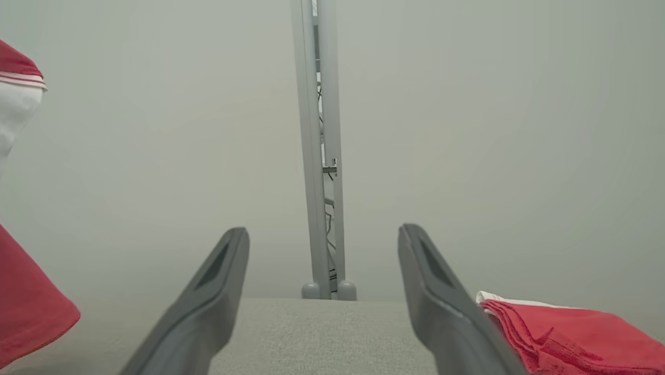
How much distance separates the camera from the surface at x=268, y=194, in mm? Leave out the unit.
741
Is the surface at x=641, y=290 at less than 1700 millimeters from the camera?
yep
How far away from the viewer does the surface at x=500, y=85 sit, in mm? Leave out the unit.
648
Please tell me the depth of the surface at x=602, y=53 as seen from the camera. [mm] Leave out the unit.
614
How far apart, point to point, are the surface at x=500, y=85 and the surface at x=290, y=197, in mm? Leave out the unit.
431
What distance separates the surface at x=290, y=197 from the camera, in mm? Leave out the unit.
739
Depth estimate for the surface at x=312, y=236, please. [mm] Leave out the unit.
762
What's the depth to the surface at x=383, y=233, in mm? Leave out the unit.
750
